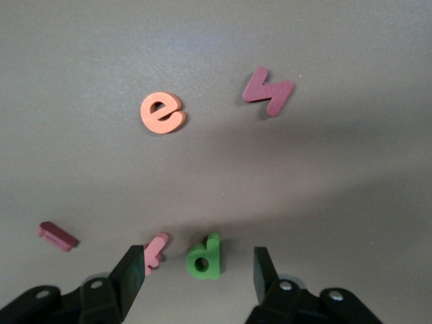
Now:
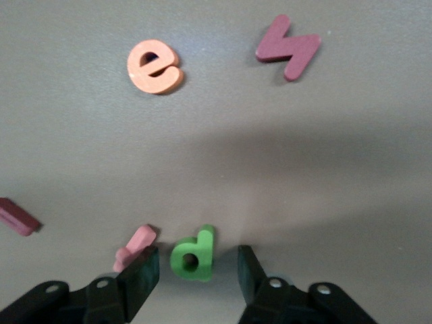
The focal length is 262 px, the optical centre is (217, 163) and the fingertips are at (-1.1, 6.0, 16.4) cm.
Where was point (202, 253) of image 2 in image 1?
[211, 257]
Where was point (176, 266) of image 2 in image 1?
[190, 268]
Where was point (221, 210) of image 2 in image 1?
[224, 221]
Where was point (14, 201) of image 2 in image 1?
[55, 224]
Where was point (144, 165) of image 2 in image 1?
[158, 188]
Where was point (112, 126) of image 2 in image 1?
[130, 160]
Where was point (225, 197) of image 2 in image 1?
[227, 210]
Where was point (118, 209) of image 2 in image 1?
[140, 224]
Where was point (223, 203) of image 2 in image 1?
[225, 215]
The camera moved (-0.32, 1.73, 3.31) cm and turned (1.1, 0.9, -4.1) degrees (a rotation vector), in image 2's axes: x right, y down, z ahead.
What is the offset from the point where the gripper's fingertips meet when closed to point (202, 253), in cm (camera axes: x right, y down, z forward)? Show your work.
Match in image 1: (211, 257)
Lens distortion: small
With the camera's turn undone = (211, 257) rotated by (-1.1, -0.9, 4.1) degrees = (200, 262)
Parallax in y = 262 - 253 = 9 px, too small to triangulate
Estimated depth: about 14.6 cm
Right of the camera = (x - centre x) * depth / focal length = (202 - 217) * 14.6 / 262 = -0.8 cm
Down from the camera = (y - centre y) * depth / focal length = (253 - 163) * 14.6 / 262 = 5.0 cm
From the fingertips = (right, down, depth) - fingertips = (-0.8, 5.0, 14.6) - (-1.1, 6.0, 16.4) = (0.3, -1.0, -1.8) cm
Between the fingers? maybe
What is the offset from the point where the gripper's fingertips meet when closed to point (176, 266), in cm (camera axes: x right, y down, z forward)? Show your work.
Match in image 1: (190, 268)
Lens distortion: small
With the camera's turn undone = (190, 268) rotated by (-1.1, -0.9, 4.1) degrees = (178, 272)
Parallax in y = 272 - 266 = 6 px, too small to triangulate
Estimated depth: about 14.9 cm
Right of the camera = (x - centre x) * depth / focal length = (176 - 217) * 14.9 / 262 = -2.3 cm
Down from the camera = (y - centre y) * depth / focal length = (266 - 163) * 14.9 / 262 = 5.9 cm
From the fingertips = (right, down, depth) - fingertips = (-2.3, 5.9, 14.9) - (-1.1, 6.0, 16.4) = (-1.2, -0.1, -1.5) cm
Between the fingers? yes
